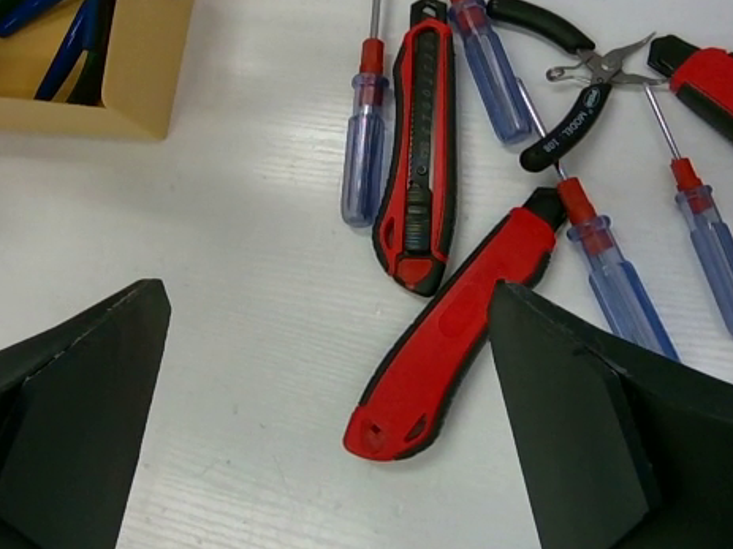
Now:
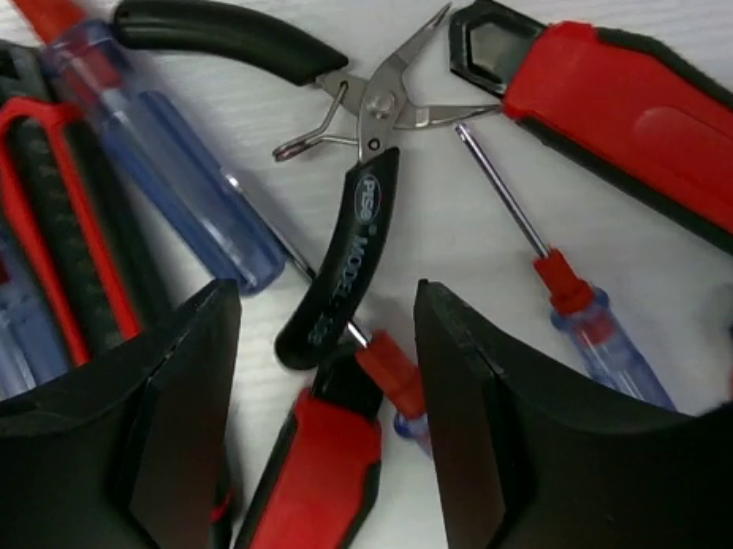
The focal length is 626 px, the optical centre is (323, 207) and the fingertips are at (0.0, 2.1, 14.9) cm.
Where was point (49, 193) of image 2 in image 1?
[424, 66]
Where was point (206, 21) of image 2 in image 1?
[532, 12]
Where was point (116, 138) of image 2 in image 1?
[471, 49]
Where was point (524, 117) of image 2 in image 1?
[682, 84]
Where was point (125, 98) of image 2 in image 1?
[482, 33]
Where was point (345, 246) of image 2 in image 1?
[574, 114]
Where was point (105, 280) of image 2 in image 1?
[435, 115]
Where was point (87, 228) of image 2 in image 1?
[440, 87]
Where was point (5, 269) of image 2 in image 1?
[382, 99]
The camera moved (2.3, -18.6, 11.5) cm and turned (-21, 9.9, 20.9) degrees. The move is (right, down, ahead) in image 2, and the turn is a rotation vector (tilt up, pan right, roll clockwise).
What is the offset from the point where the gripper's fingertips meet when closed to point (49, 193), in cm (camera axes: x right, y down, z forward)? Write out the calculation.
Same point in image 1: (424, 66)
Lens distortion: small
With the camera's turn undone = (424, 66) rotated by (21, -9.9, -20.9) degrees = (211, -216)
Disparity in y = -216 − 193 = -409 px
Pixels from centre = -216 − 207 = -423 px
Depth = (focal length × move down − pixels from centre × move ahead) ÷ disparity = (626 × (-18.6) − (-423) × 11.5) ÷ (-409) = (-11643.6 − (-4864.5)) ÷ (-409) = -6779.1 ÷ (-409) = 16.6 cm
Right of the camera = (x − centre x) × depth ÷ focal length = (49 − 323) × 16.6 ÷ 626 = -7.3 cm
Down from the camera = (y − centre y) × depth ÷ focal length = (193 − 207) × 16.6 ÷ 626 = -0.4 cm
From the fingertips = (right, down, depth) − fingertips = (-7.3, -0.4, 16.6) − (0.0, 2.1, 14.9) = (-7.3, -2.5, 1.7) cm
Between the fingers? no
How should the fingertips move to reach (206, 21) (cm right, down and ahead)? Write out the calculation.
Same point in image 1: (532, 12)
Lens distortion: small
With the camera's turn undone = (532, 12) rotated by (21, -9.9, -20.9) degrees = (307, -329)
Disparity in y = -329 − 21 = -350 px
Pixels from centre = -329 − 207 = -536 px
Depth = (focal length × move down − pixels from centre × move ahead) ÷ disparity = (626 × (-18.6) − (-536) × 11.5) ÷ (-350) = (-11643.6 − (-6164)) ÷ (-350) = -5479.6 ÷ (-350) = 15.7 cm
Right of the camera = (x − centre x) × depth ÷ focal length = (206 − 323) × 15.7 ÷ 626 = -2.9 cm
Down from the camera = (y − centre y) × depth ÷ focal length = (21 − 207) × 15.7 ÷ 626 = -4.7 cm
From the fingertips = (right, down, depth) − fingertips = (-2.9, -4.7, 15.7) − (0.0, 2.1, 14.9) = (-2.9, -6.8, 0.8) cm
Between the fingers? no
